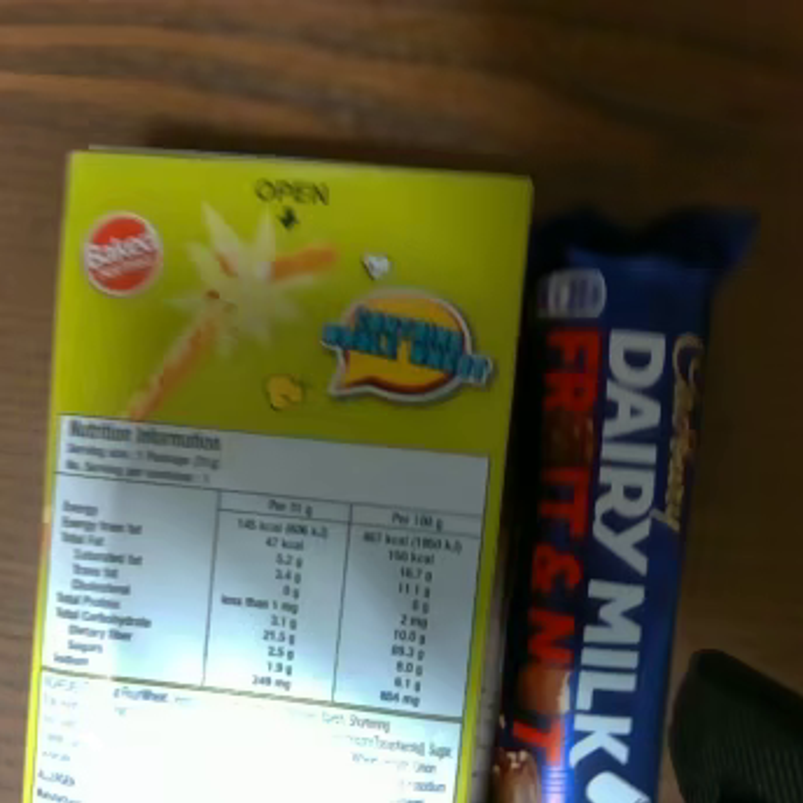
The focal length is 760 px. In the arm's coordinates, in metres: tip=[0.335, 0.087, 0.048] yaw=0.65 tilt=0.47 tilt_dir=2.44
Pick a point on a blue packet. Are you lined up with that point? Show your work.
Blue packet: at (622, 281)
Going straight down, the gripper lands at: (336, 619)
Error right in the picture ≈ 0.047 m
Error up in the picture ≈ 0.058 m
Picture right, in the arm's axes = (cos(yaw), sin(yaw)) = (cos(0.65), sin(0.65)) = (0.796, 0.605)
Picture up, in the arm's axes = (-sin(yaw), cos(yaw)) = (-0.605, 0.796)
Move = error right * picture right + error up * picture up = 0.047 * (0.796, 0.605) + 0.058 * (-0.605, 0.796) = (0.002, 0.075) m
Target = tip + move = (0.335, 0.087) + (0.002, 0.075) = (0.337, 0.162) m
Distance to move = sqrt(0.002^2 + 0.075^2) = 0.075 m
Lined up (within 0.02 m)? 0.075 >= 0.02, so no
